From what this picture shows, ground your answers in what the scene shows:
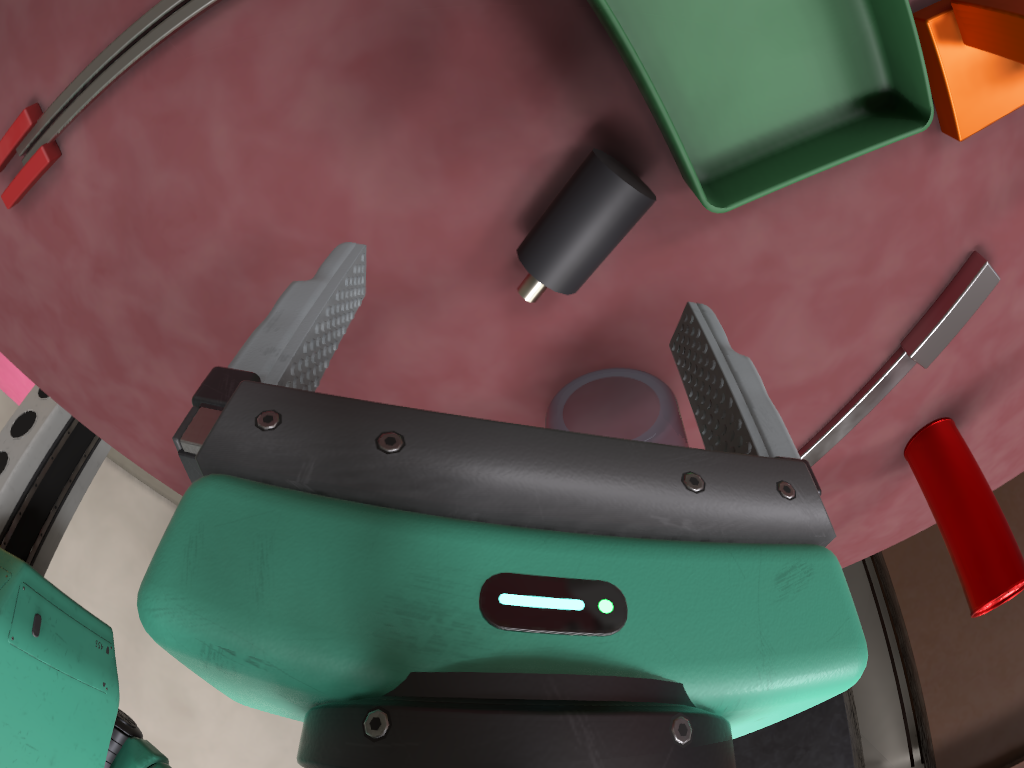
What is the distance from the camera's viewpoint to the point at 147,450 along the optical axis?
395 mm

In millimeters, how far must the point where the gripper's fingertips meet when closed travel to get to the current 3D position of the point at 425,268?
108

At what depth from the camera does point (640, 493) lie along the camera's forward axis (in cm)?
7.3

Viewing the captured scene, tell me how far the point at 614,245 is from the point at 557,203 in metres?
0.032

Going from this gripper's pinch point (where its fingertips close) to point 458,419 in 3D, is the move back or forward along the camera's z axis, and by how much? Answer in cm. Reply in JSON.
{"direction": "back", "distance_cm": 8.3}

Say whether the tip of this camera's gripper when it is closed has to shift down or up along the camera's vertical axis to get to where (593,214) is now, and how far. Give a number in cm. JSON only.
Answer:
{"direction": "up", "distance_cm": 4.0}

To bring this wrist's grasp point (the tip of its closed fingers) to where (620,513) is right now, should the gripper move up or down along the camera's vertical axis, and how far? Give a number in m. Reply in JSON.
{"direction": "down", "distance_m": 0.050}

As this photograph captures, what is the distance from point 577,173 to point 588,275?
1.90 inches

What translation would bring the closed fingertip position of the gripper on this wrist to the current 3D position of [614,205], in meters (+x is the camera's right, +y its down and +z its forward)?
(0.037, -0.043, 0.024)

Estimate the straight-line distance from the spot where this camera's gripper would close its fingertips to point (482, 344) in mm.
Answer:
126

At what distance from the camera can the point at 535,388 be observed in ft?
1.013

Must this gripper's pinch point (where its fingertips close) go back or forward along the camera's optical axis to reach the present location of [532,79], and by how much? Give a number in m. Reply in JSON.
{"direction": "forward", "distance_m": 0.020}

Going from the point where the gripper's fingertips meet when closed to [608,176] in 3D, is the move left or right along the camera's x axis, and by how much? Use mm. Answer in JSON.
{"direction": "right", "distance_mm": 34}

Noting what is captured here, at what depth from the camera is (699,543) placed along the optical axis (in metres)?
0.068

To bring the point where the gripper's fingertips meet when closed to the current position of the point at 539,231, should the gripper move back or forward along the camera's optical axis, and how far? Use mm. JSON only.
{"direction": "forward", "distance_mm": 46}

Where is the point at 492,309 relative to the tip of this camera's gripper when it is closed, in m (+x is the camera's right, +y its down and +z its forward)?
(-0.016, -0.011, 0.107)

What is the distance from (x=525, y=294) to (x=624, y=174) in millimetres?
76

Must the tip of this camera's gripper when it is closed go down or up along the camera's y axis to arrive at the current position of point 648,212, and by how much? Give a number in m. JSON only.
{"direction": "up", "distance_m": 0.054}

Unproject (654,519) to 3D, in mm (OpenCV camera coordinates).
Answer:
(22, 21, 70)

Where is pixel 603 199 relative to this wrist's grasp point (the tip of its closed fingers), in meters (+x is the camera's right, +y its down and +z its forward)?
(0.032, -0.045, 0.024)
